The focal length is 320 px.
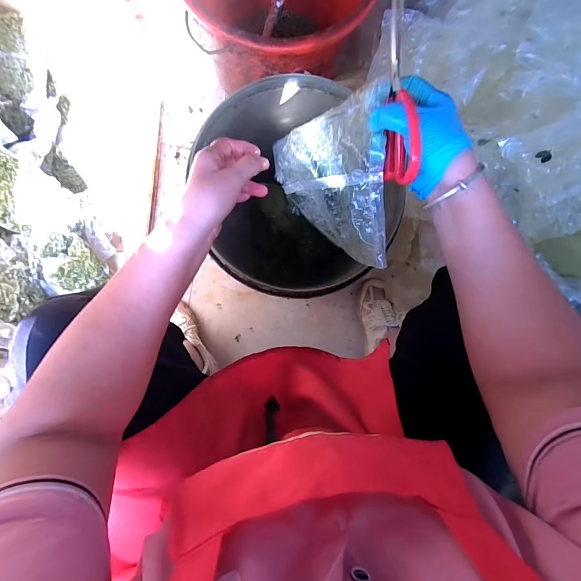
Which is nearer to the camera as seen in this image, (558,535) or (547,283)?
(558,535)

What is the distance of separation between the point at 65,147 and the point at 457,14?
833 millimetres

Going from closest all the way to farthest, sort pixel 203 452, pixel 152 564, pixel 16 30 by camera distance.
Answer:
pixel 152 564 → pixel 203 452 → pixel 16 30

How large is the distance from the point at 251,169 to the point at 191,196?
0.070 meters

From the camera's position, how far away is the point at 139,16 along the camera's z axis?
75.7 cm

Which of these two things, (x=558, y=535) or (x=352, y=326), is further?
(x=352, y=326)

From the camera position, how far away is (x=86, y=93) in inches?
29.22

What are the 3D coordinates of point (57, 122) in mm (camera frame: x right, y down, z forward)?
(-503, -364, 688)

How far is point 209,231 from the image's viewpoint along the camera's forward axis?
31.1 centimetres

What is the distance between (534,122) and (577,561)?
609 millimetres

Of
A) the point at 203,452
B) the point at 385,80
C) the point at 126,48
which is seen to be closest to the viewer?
the point at 385,80

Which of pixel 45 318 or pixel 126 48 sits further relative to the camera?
pixel 126 48

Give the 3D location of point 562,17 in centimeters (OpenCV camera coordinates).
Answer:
(42.0, -42.1, 49.1)

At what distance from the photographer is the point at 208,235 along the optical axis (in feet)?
1.030

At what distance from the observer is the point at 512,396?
0.929ft

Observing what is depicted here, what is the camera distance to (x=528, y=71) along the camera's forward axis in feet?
1.653

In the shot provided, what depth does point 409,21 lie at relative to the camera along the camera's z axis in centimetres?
56.8

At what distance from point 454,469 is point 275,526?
0.136 m

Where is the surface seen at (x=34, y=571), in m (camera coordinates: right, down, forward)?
(-0.129, 0.142, 0.161)

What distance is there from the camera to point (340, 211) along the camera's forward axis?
0.380 m

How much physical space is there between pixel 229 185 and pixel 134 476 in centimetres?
30.5

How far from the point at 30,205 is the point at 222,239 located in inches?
14.17

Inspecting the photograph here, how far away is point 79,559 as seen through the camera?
0.581 ft
